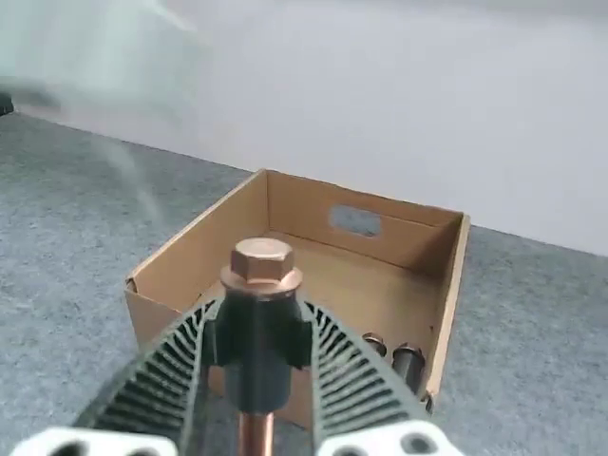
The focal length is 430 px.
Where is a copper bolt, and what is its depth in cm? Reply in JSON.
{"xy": [262, 270], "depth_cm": 10.3}
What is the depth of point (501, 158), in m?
0.436
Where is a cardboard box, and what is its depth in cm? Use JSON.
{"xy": [387, 275], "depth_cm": 38.8}
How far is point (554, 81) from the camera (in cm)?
38.8
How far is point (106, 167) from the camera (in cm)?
54.2
